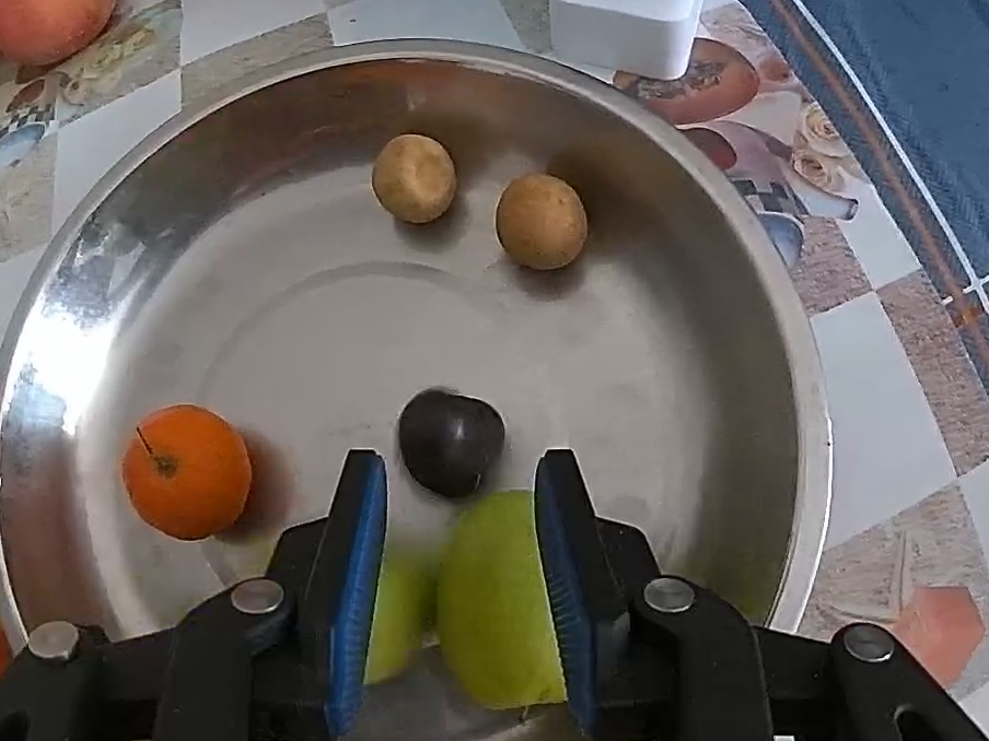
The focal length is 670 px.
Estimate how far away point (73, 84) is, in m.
0.27
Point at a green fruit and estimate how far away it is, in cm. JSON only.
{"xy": [497, 625], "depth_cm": 13.2}
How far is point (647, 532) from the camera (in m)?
0.16
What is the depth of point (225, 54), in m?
0.26
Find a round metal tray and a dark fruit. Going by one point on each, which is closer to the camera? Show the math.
Round metal tray: pixel (235, 270), depth ≈ 21.3 cm
Dark fruit: pixel (448, 437), depth ≈ 16.5 cm
Comparison: 16.5 < 21.3
Closer to the camera: dark fruit
